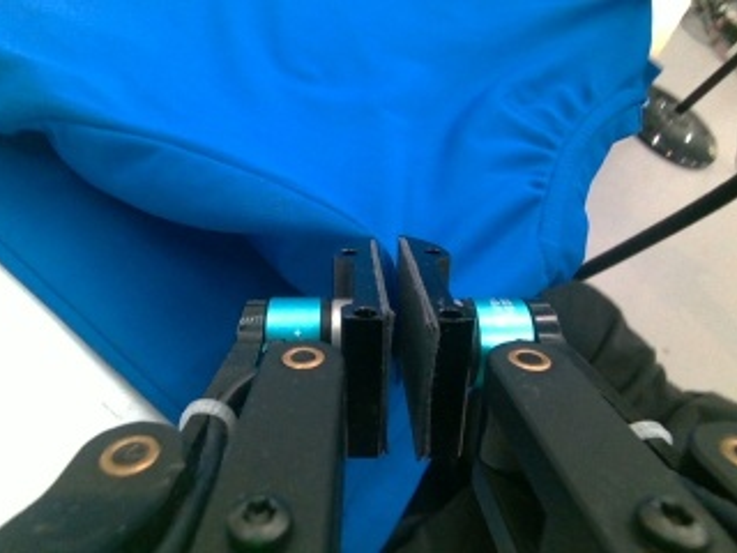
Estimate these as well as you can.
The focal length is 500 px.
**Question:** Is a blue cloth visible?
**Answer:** Yes.

